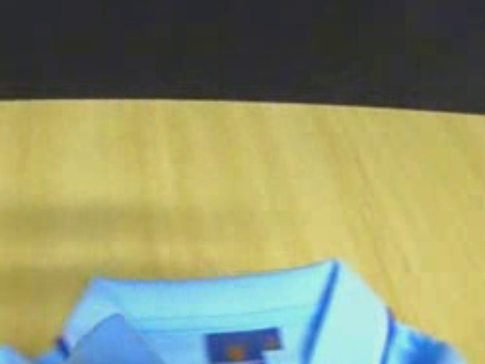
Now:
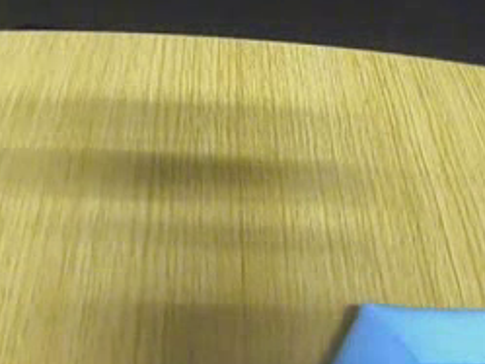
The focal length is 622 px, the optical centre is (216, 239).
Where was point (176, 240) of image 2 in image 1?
out of view
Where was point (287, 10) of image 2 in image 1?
[51, 69]
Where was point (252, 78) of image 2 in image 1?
[33, 122]
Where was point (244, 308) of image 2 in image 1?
[23, 269]
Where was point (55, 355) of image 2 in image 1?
out of view
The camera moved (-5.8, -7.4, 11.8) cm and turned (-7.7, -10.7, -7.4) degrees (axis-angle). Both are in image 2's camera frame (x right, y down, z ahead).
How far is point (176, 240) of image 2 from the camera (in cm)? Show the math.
In image 1: out of view, so can't triangulate
Estimated depth: about 28.3 cm
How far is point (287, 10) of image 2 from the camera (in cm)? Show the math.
In image 1: (51, 69)
Lens distortion: too large to triangulate
Estimated depth: about 32.0 cm
